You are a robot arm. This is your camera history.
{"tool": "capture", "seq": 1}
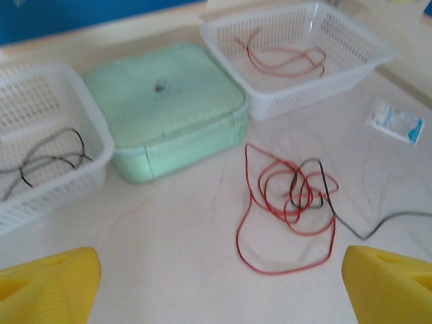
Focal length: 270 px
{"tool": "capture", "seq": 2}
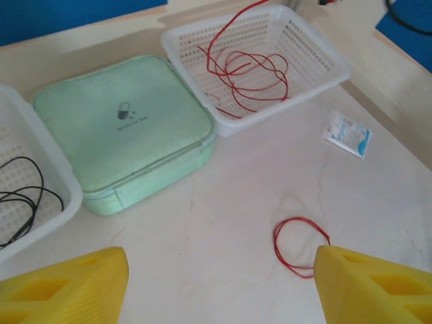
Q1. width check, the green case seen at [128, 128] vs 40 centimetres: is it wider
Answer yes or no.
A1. No.

